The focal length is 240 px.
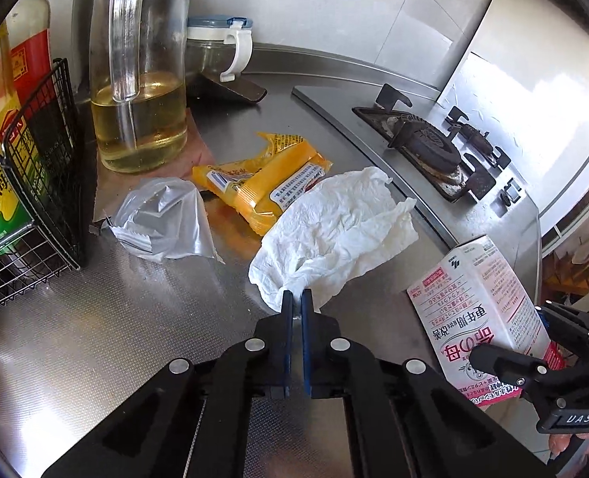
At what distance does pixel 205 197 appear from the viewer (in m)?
0.16

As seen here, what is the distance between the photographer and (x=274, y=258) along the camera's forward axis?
0.13 meters

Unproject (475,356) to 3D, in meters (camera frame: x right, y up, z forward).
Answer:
(0.104, -0.069, 0.100)

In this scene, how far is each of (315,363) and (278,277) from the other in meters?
0.06

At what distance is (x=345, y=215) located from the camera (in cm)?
13.2

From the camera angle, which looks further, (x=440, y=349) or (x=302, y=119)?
(x=302, y=119)

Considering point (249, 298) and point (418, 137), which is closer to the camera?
point (249, 298)

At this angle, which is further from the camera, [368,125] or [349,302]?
[368,125]

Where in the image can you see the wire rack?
[42,172]

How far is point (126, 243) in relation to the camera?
94 millimetres

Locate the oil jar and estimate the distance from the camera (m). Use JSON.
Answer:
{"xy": [139, 100], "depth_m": 0.109}

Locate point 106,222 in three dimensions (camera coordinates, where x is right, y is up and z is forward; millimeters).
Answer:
(-121, 10, 122)

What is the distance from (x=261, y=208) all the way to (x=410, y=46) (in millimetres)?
690

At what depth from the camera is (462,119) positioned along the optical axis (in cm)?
54.6

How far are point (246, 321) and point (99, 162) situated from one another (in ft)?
0.57

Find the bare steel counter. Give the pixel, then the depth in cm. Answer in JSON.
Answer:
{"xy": [101, 337], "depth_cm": 9.2}

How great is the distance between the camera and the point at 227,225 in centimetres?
15.6

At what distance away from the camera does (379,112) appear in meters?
0.34

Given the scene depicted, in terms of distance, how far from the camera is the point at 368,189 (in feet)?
0.46

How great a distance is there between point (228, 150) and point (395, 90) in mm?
300
